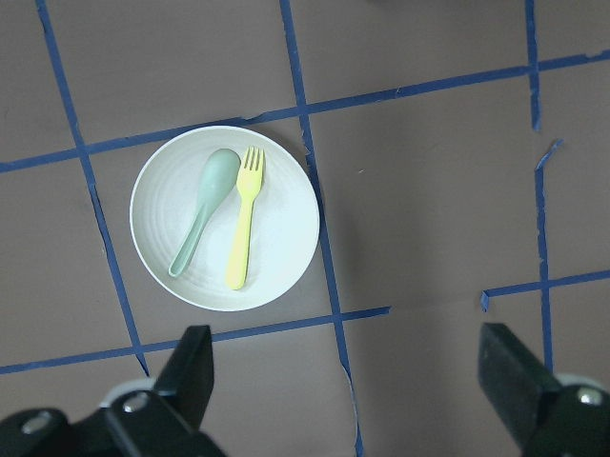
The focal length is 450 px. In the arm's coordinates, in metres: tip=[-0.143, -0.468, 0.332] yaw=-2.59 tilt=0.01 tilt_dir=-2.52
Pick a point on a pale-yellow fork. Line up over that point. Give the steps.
Pale-yellow fork: pixel (243, 221)
Where the gripper would land: (326, 199)
Gap right in the image ≈ -0.089 m
Gap up in the image ≈ -0.020 m
Image right, in the arm's axes = (cos(yaw), sin(yaw)) = (cos(-2.59), sin(-2.59)) = (-0.852, -0.524)
Image up, in the arm's axes = (-sin(yaw), cos(yaw)) = (0.524, -0.852)
Move = gap right × image right + gap up × image up = -0.089 × (-0.852, -0.524) + (-0.020) × (0.524, -0.852) = (0.065, 0.064) m
Target = tip + move = (-0.143, -0.468) + (0.065, 0.064) = (-0.078, -0.404) m
Distance to move = √(0.065² + 0.064²) = 0.091 m
Lined up already (within 0.02 m)? 0.091 ≥ 0.02, so no
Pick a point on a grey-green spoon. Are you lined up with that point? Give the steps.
Grey-green spoon: pixel (201, 211)
Where the gripper would land: (326, 199)
Gap right in the image ≈ -0.134 m
Gap up in the image ≈ -0.009 m
Image right, in the arm's axes = (cos(yaw), sin(yaw)) = (cos(-2.59), sin(-2.59)) = (-0.852, -0.524)
Image up, in the arm's axes = (-sin(yaw), cos(yaw)) = (0.524, -0.852)
Move = gap right × image right + gap up × image up = -0.134 × (-0.852, -0.524) + (-0.009) × (0.524, -0.852) = (0.109, 0.078) m
Target = tip + move = (-0.143, -0.468) + (0.109, 0.078) = (-0.034, -0.390) m
Distance to move = √(0.109² + 0.078²) = 0.134 m
Lined up (within 0.02 m)? 0.134 ≥ 0.02, so no
